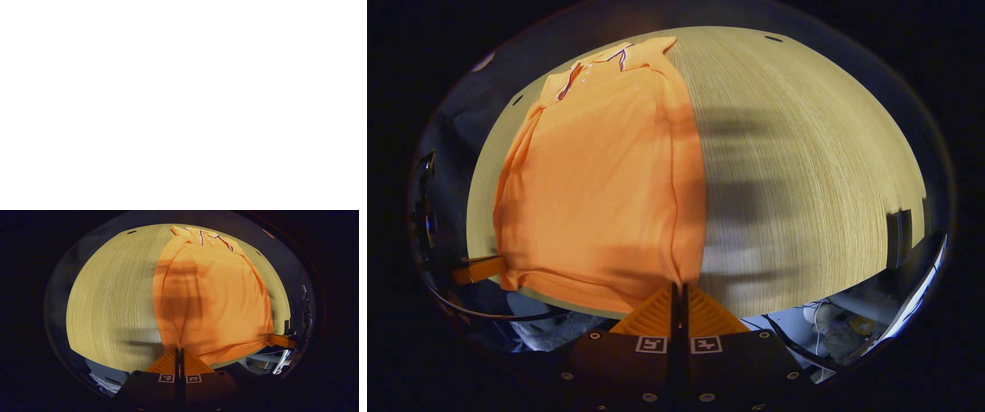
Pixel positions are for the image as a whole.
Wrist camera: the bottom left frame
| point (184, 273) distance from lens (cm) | 16 |
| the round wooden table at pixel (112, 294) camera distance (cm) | 14 |
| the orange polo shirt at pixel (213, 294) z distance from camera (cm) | 16 |
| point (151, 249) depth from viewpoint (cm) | 17 |
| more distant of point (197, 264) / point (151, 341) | point (197, 264) |
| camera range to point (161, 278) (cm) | 16 |
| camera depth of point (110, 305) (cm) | 14 |
